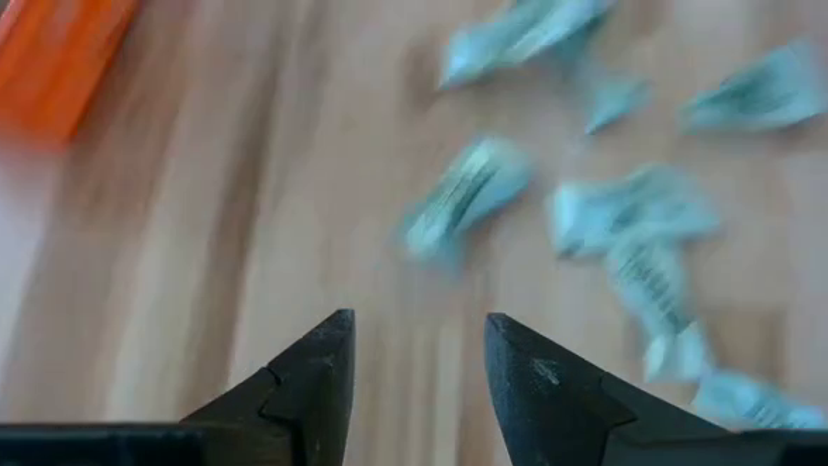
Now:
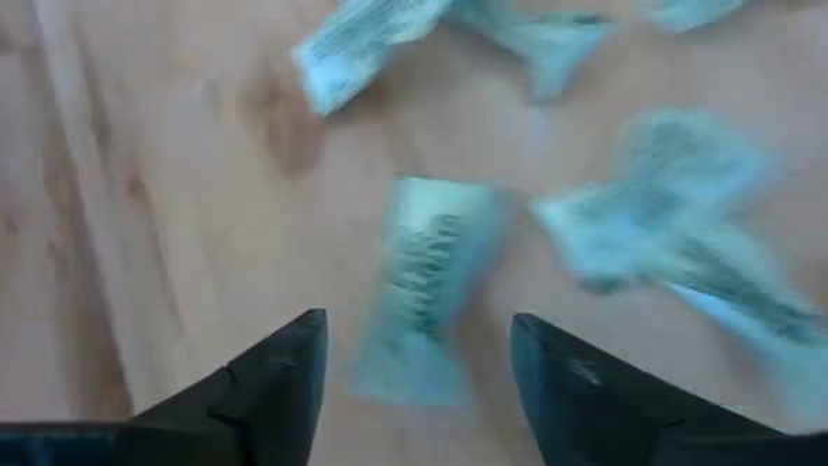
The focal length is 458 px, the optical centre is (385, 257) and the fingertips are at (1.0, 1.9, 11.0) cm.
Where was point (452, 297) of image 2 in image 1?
[470, 223]
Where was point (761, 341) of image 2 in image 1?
[651, 327]
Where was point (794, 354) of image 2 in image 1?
[668, 339]
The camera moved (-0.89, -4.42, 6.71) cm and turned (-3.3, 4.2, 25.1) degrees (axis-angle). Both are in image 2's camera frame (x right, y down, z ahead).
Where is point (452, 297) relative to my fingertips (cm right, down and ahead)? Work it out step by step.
Match in image 1: (470, 223)
Lens distortion: small
Corrected for the turn = (470, 223) rotated by (3.3, -4.2, -25.1) degrees = (409, 172)
Parallax in y = 172 - 297 = -125 px
Pixels from centre = 172 - 257 = -85 px
Depth = (focal length * move down - pixels from centre * move ahead) / parallax = (458 * (-4.42) - (-85) * 6.71) / (-125) = (-2024.36 - (-570.35)) / (-125) = -1454.01 / (-125) = 11.6 cm
Right of the camera = (x - centre x) * depth / focal length = (452 - 385) * 11.6 / 458 = 1.7 cm
Down from the camera = (y - centre y) * depth / focal length = (297 - 257) * 11.6 / 458 = 1.0 cm
From the fingertips = (right, down, depth) - fingertips = (1.7, 1.0, 11.6) - (1.0, 1.9, 11.0) = (0.7, -0.9, 0.6) cm
Would the fingertips close on that exact spot? maybe
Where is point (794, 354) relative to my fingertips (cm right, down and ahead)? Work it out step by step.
Match in image 1: (668, 339)
Lens distortion: small
Corrected for the turn = (668, 339) rotated by (3.3, -4.2, -25.1) degrees = (626, 195)
Parallax in x = 626 - 794 = -168 px
Pixels from centre = 626 - 385 = 241 px
Depth = (focal length * move right - pixels from centre * move ahead) / parallax = (458 * (-0.89) - 241 * 6.71) / (-168) = (-407.62 - 1617.11) / (-168) = -2024.73 / (-168) = 12.1 cm
Right of the camera ~ 11.0 cm
Down from the camera ~ 2.6 cm
From the fingertips = (right, down, depth) - fingertips = (11.0, 2.6, 12.1) - (1.0, 1.9, 11.0) = (10.0, 0.7, 1.1) cm
Would the fingertips close on that exact spot? no
